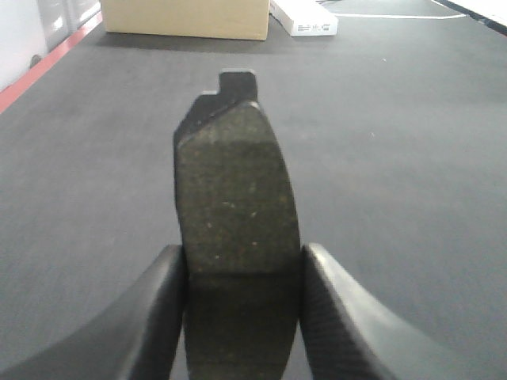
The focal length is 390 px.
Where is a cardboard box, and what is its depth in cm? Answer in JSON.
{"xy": [219, 19], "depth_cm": 105.5}
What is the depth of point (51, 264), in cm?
41.0
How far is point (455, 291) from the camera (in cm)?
39.7
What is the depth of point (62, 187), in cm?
51.4
